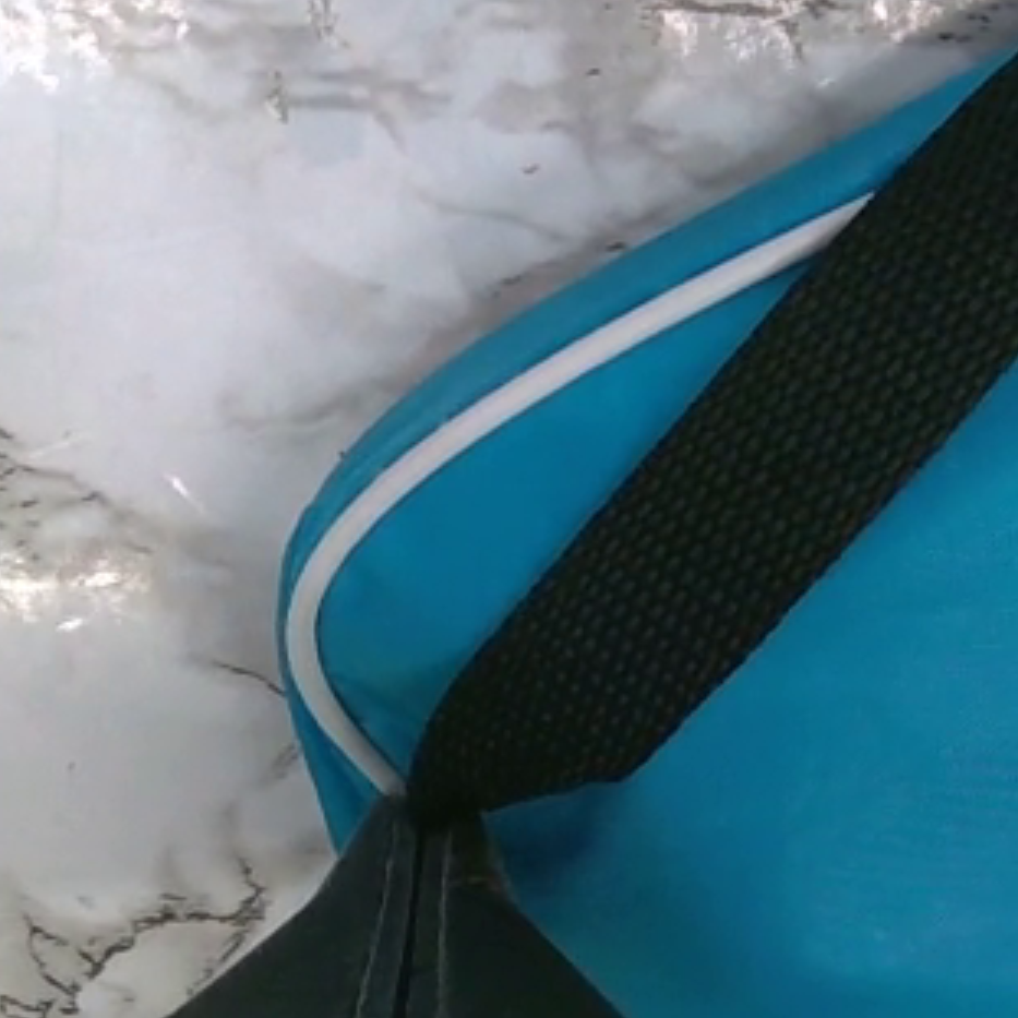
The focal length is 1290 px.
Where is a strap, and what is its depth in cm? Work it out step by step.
Position in the image: (993, 224)
Opposite edges: (826, 252), (983, 391)
Apparent span = sqrt((983 - 826)**2 + (391 - 252)**2) = 210 px
True span ~ 2.1 cm
Distance = focal length * true span / apparent span = 1290 * 2.1 / 210 = 12.9 cm
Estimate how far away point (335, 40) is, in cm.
12.6
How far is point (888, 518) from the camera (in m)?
0.13
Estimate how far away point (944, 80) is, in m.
0.13
